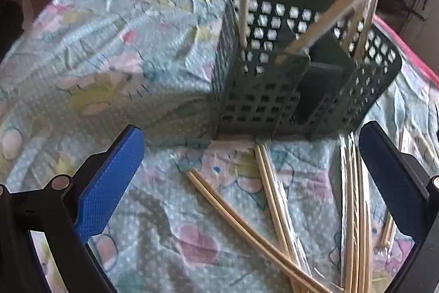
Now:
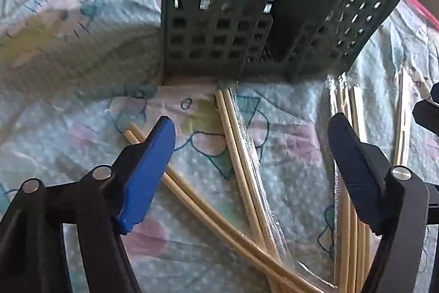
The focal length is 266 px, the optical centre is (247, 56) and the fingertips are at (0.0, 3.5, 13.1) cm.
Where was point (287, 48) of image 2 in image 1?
[309, 114]
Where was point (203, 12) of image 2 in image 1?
[251, 90]
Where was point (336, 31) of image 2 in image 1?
[347, 101]
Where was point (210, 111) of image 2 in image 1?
[251, 161]
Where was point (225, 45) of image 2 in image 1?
[264, 113]
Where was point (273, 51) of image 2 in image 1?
[297, 116]
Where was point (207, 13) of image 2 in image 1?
[254, 90]
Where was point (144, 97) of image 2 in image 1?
[200, 148]
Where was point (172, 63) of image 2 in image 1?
[224, 124]
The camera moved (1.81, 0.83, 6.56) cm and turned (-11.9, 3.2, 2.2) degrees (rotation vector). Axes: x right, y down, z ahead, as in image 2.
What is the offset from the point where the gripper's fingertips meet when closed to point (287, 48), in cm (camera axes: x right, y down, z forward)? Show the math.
Same point in image 1: (309, 114)
Lens distortion: small
With the camera's turn undone = (309, 114) rotated by (11.9, -3.2, -2.2) degrees = (293, 55)
Shift in y = 55 - 48 = 7 px, too small to triangulate
Depth ≈ 20.2 cm
Right of the camera = (x - centre x) * depth / focal length = (287 - 247) * 20.2 / 266 = 3.0 cm
Down from the camera = (y - centre y) * depth / focal length = (48 - 56) * 20.2 / 266 = -0.6 cm
From the fingertips = (right, down, depth) - fingertips = (3.0, -0.6, 20.2) - (0.0, 3.5, 13.1) = (3.0, -4.1, 7.1) cm
Would closing now pinch that exact spot? no
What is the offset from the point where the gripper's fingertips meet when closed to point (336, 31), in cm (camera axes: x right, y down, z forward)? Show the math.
Same point in image 1: (347, 101)
Lens distortion: too large to triangulate
Depth ≈ 20.0 cm
Right of the camera ≈ 7.0 cm
Down from the camera ≈ -2.0 cm
From the fingertips = (right, down, depth) - fingertips = (7.0, -2.0, 20.0) - (0.0, 3.5, 13.1) = (7.0, -5.5, 6.9) cm
Would closing now pinch that exact spot? no
